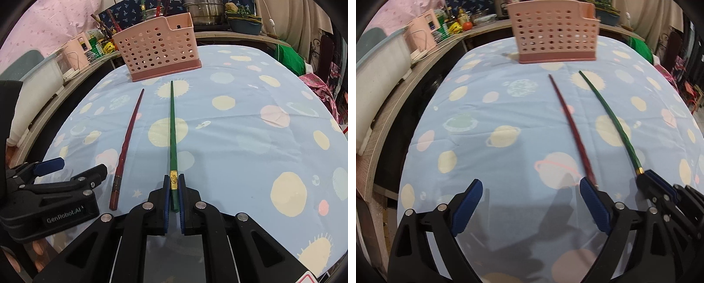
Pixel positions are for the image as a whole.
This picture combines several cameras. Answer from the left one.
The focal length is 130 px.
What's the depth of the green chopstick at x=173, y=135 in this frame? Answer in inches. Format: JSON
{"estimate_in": 6.4}
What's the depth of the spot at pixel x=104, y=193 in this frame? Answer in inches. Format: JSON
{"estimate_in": 5.5}
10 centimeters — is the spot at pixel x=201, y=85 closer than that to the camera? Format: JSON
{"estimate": false}
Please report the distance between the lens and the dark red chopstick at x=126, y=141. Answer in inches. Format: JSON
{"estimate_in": 7.1}
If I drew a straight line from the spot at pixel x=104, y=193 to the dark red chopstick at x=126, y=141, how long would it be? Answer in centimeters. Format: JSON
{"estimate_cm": 7.8}
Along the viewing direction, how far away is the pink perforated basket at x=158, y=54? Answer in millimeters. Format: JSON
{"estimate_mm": 254}
